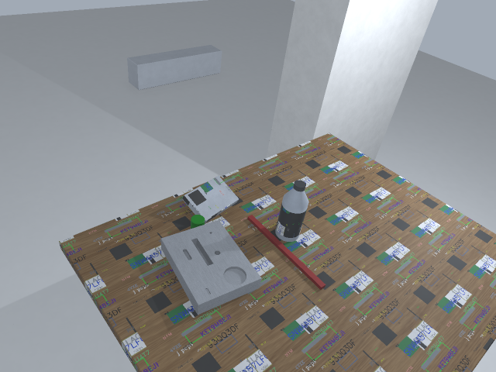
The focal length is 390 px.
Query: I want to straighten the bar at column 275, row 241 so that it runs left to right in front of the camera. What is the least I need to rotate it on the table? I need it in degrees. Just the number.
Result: 52
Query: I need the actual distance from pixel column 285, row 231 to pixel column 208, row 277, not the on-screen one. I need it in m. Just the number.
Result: 0.25
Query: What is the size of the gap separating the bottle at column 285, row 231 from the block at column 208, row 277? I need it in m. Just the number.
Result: 0.13
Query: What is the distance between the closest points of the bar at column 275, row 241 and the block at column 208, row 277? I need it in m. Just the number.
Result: 0.09
